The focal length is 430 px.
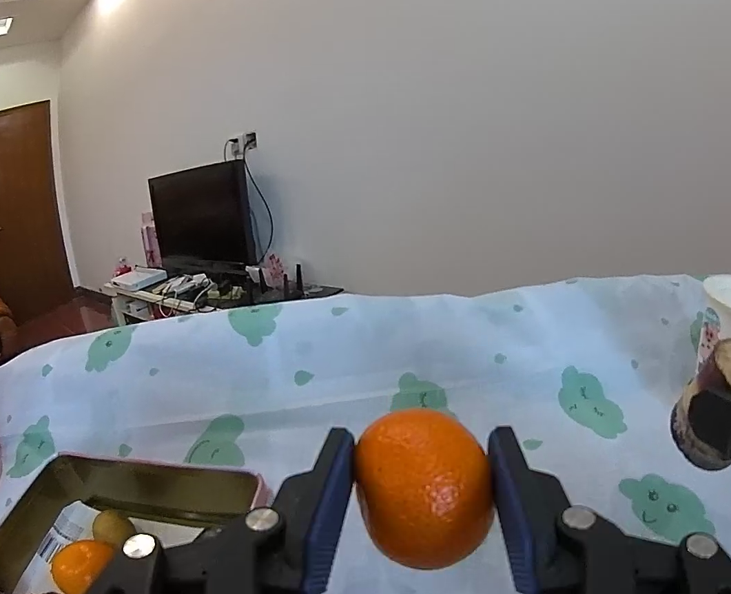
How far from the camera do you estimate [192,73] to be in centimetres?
178.3

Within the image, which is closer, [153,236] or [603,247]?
[603,247]

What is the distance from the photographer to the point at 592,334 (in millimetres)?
297

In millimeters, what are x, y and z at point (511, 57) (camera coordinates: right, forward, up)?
(401, 1044, 718)

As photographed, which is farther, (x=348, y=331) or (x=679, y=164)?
(x=679, y=164)

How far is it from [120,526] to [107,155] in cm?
312.6

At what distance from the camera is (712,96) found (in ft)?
2.466

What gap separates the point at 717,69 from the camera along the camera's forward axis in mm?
714

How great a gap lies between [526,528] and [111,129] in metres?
3.181

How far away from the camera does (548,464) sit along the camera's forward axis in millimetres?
219

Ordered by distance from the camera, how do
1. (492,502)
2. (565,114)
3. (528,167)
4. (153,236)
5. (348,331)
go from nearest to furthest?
(492,502), (348,331), (565,114), (528,167), (153,236)

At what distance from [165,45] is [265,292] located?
63.78 inches

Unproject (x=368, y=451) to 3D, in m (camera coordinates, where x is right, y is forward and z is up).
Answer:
(0.000, 0.104, -0.040)

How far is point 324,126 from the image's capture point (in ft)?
4.796

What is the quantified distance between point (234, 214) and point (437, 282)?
87.4cm

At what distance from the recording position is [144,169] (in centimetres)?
222.5

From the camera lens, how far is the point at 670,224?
93.1cm

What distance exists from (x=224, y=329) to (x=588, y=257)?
1.099 meters

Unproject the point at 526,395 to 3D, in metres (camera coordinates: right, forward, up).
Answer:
(0.114, 0.279, -0.070)

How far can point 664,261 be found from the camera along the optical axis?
0.968 metres

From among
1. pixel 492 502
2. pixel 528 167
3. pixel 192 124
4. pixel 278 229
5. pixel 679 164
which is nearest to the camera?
pixel 492 502

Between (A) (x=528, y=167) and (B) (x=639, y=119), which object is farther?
(A) (x=528, y=167)

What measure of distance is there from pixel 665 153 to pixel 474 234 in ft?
2.105
